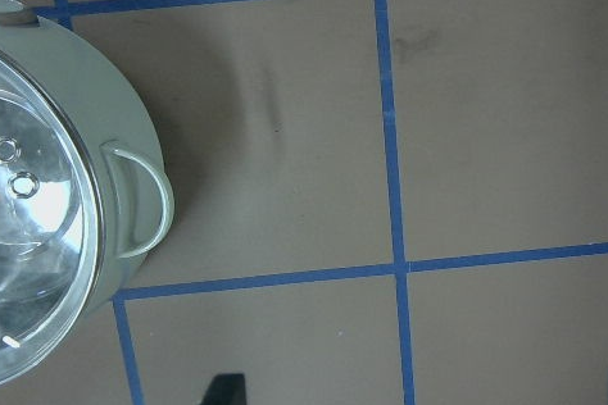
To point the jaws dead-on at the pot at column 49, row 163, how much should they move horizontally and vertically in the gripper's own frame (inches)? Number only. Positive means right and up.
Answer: -9.8, 1.3
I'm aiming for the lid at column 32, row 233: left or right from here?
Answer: left
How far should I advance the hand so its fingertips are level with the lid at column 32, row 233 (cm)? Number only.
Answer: 25.8
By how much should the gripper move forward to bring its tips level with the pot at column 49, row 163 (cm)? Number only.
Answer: 27.1
